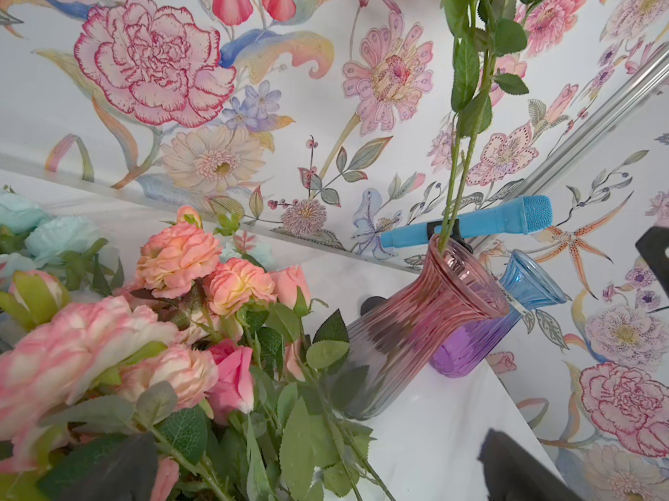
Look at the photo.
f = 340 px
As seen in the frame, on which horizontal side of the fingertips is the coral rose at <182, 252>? left
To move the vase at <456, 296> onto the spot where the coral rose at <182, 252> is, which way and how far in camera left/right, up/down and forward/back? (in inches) left by 9.1 inches, up by 1.4 inches, back by 1.4 inches
